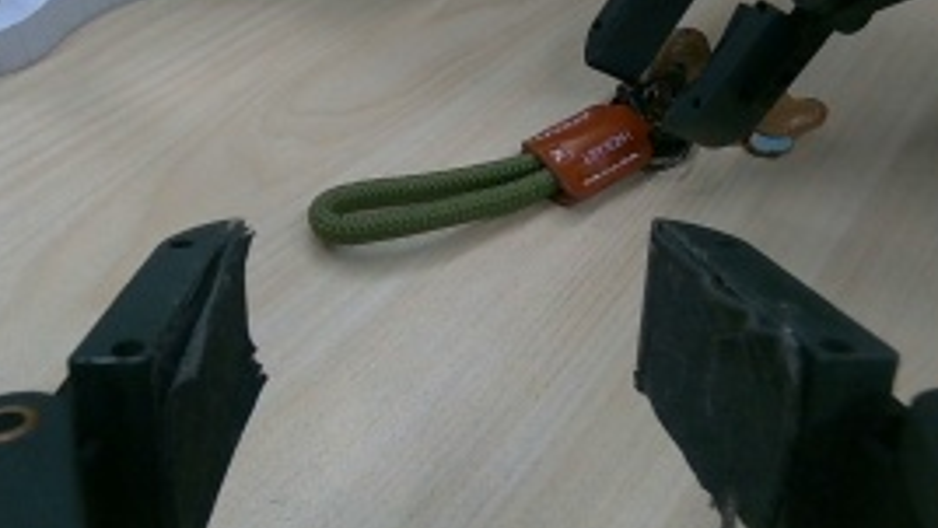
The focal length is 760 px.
Compute the depth of the brown leather tag in camera coordinates. No need to be exact. 0.21 meters
In the real world, how wide is the brown leather tag? No need to be exact. 0.02 meters
